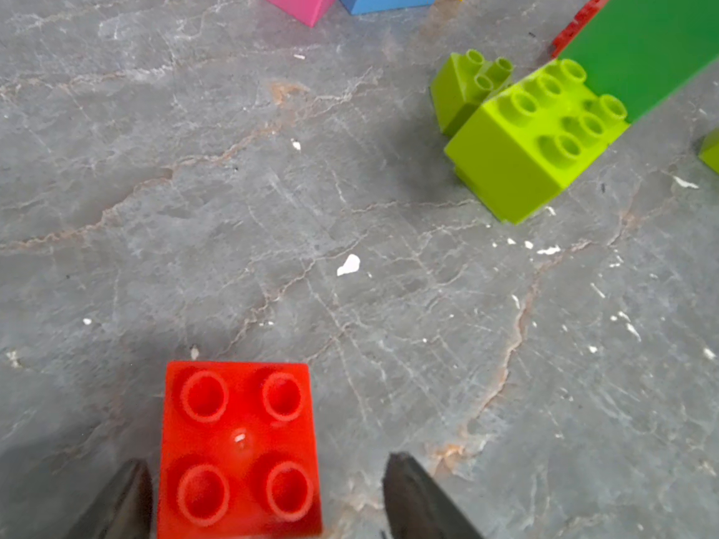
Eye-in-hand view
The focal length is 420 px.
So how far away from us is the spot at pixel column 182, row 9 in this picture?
About 17.9 cm from the camera.
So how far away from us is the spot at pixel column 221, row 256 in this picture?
About 13.8 cm from the camera.
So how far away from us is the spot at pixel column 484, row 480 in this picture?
About 14.8 cm from the camera.
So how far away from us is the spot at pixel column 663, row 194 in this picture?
About 26.7 cm from the camera.
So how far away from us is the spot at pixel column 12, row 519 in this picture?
About 8.7 cm from the camera.
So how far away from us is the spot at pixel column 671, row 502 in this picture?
About 17.7 cm from the camera.
